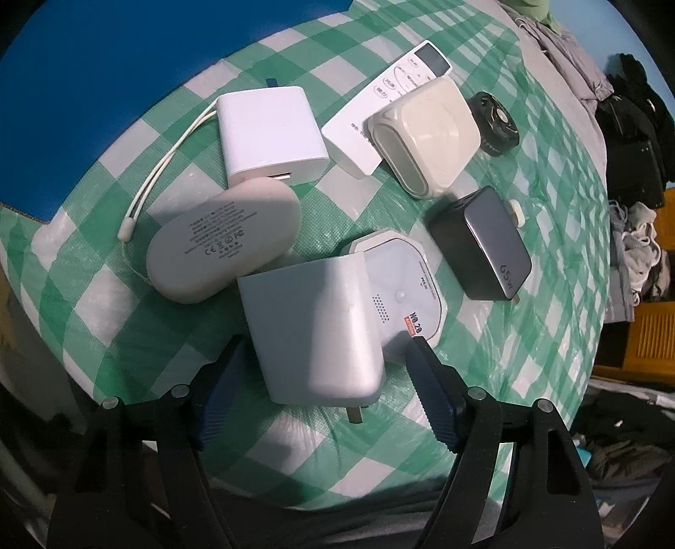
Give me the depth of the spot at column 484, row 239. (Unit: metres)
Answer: roughly 0.129 m
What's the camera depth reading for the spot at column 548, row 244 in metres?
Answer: roughly 0.189 m
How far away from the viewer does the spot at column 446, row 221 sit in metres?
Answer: roughly 0.141 m
